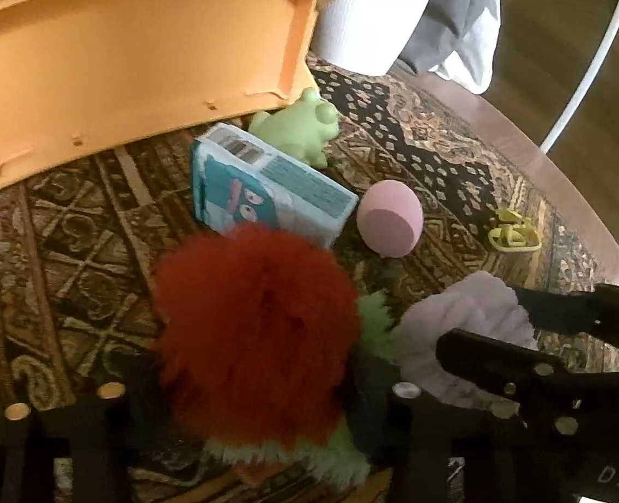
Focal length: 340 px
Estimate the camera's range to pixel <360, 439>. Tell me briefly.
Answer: Pixel <360, 439> appears at a camera distance of 2.9 in.
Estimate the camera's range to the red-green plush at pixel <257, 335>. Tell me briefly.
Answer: The red-green plush at pixel <257, 335> appears at a camera distance of 3.4 in.
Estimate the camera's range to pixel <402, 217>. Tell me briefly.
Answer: Pixel <402, 217> appears at a camera distance of 6.6 in.
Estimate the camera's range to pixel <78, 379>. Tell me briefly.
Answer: Pixel <78, 379> appears at a camera distance of 4.1 in.
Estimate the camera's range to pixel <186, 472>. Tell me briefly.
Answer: Pixel <186, 472> appears at a camera distance of 3.9 in.
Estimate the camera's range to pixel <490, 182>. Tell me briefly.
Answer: Pixel <490, 182> appears at a camera distance of 11.4 in.
